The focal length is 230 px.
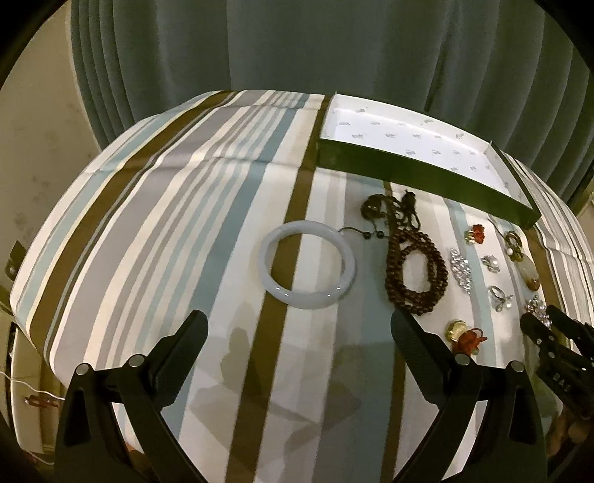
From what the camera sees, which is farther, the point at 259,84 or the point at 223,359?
the point at 259,84

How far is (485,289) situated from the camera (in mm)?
153

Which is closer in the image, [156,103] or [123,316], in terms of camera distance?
[123,316]

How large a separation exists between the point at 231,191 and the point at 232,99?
33.3cm

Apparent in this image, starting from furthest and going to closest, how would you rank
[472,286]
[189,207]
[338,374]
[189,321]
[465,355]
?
[189,207] → [472,286] → [338,374] → [189,321] → [465,355]

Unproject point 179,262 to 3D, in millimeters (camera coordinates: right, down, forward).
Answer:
(-94, 11, 158)

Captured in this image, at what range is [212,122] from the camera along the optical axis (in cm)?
30.3

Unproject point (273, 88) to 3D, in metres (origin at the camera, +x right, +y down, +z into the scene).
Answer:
(-0.091, -0.535, 0.623)

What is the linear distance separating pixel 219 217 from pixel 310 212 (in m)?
0.08

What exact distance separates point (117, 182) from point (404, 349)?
34.2 cm

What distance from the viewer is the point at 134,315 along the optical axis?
130mm

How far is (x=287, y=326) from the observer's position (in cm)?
13.7

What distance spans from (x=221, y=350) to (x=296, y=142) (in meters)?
0.24

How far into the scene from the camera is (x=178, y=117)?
1.081ft

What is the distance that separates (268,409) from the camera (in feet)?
0.34

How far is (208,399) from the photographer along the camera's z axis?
10.5cm

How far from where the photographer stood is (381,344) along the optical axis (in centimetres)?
13.0
